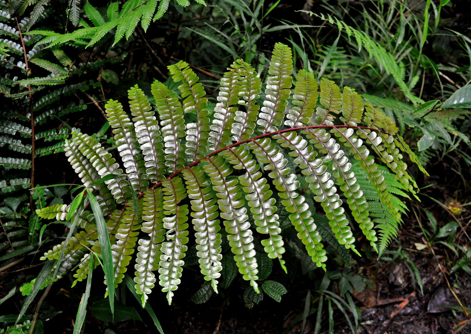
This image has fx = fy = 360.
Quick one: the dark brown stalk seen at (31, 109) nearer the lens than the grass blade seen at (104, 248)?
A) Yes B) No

B

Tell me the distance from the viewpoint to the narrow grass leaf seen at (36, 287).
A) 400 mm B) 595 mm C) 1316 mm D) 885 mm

B

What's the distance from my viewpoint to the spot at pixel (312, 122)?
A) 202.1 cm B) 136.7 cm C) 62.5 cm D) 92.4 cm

C

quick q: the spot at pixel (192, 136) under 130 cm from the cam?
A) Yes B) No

A

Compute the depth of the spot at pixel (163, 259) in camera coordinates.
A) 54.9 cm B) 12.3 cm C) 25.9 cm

A

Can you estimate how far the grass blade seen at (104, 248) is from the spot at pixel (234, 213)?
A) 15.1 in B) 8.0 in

B

